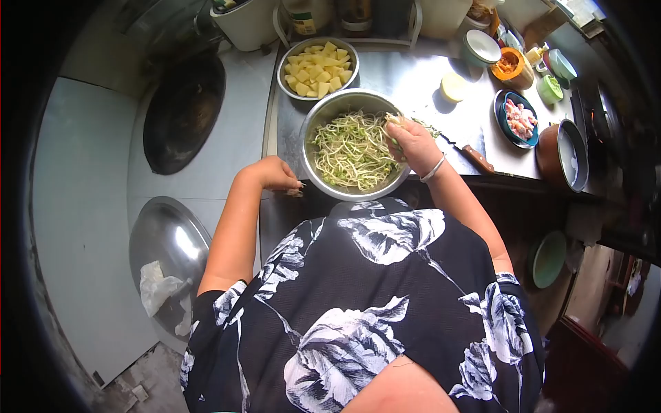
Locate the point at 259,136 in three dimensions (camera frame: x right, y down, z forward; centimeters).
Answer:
(-23.3, -20.7, 50.7)

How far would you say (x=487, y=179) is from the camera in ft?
3.940

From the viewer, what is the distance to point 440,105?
0.497m

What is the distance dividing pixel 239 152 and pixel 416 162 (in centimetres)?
45.3

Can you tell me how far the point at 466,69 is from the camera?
1.506ft

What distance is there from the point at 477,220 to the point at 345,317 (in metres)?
0.257

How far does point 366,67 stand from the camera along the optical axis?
4.687 feet

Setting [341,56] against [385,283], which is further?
[341,56]

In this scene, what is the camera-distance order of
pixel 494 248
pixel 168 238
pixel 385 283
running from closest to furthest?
pixel 385 283 → pixel 494 248 → pixel 168 238

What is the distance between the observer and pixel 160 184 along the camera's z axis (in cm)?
52.1

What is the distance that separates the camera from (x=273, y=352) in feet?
0.460

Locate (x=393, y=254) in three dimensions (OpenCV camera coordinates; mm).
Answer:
(51, 45, 222)

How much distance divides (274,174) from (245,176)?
0.055m

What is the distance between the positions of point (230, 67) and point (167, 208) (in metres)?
0.487

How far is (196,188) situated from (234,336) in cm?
53.2

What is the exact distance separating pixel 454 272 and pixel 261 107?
579 millimetres

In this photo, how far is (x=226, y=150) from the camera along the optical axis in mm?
507

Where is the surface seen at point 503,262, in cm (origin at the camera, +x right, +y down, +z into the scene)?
(25.7, 8.0, 27.1)

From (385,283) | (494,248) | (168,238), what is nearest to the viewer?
(385,283)

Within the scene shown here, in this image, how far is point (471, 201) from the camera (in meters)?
0.301

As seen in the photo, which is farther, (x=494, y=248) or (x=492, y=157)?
(x=492, y=157)

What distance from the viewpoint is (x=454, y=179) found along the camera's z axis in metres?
0.305
